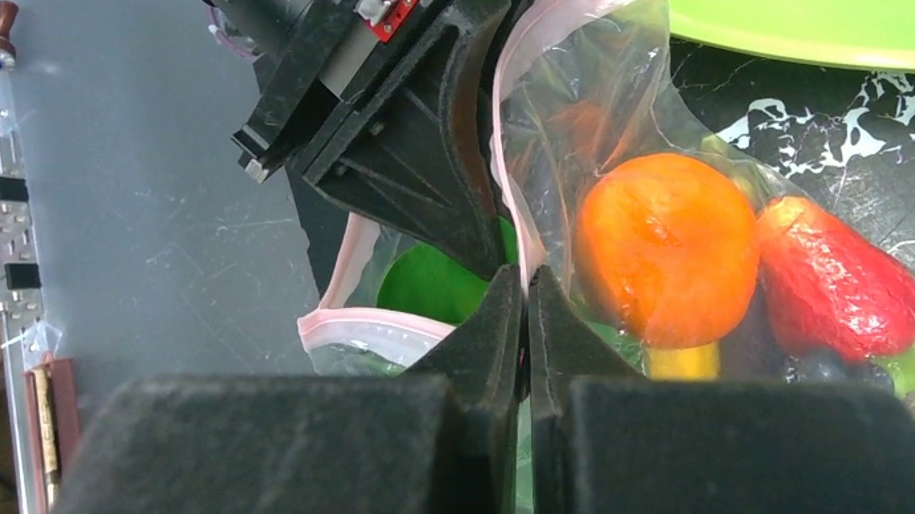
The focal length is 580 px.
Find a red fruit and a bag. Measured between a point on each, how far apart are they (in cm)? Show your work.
Red fruit: pixel (843, 291), depth: about 22.8 cm
Bag: pixel (733, 287), depth: about 22.5 cm
Difference across the image: about 4.6 cm
Depth difference = 22.8 - 22.5 = 0.3 cm
Total distance = sqrt(difference across the image^2 + depth difference^2) = sqrt(4.6^2 + 0.3^2) = 4.6 cm
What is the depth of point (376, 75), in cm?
15.5
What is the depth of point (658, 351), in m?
0.222
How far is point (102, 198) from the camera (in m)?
0.607
